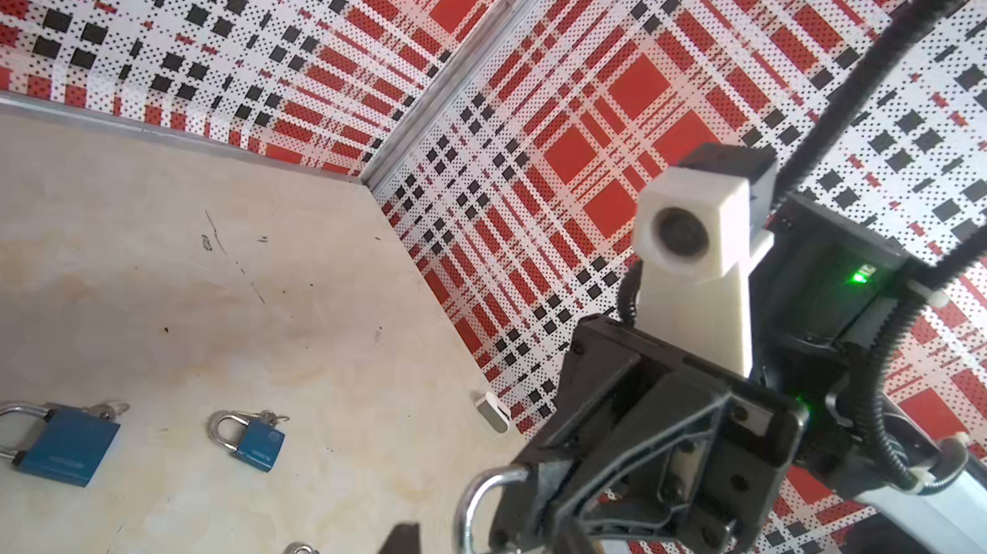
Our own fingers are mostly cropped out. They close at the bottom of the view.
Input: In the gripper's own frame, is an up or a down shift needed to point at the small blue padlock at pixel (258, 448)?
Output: down
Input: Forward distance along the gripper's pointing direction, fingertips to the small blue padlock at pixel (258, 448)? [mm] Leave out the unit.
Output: 239
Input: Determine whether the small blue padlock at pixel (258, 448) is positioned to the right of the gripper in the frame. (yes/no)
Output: No.
